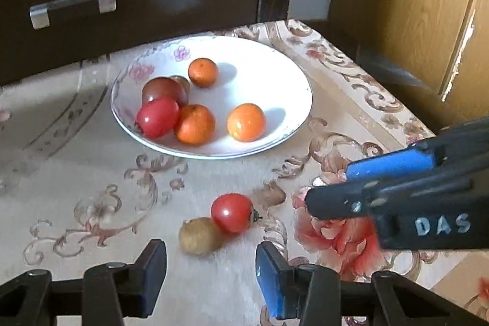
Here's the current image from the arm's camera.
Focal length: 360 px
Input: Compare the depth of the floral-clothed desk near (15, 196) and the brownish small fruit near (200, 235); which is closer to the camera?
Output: The brownish small fruit.
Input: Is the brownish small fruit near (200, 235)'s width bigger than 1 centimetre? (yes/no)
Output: Yes.
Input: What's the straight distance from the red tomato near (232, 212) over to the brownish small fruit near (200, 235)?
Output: 2.7 centimetres.
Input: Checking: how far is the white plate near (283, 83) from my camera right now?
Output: 34.5 centimetres.
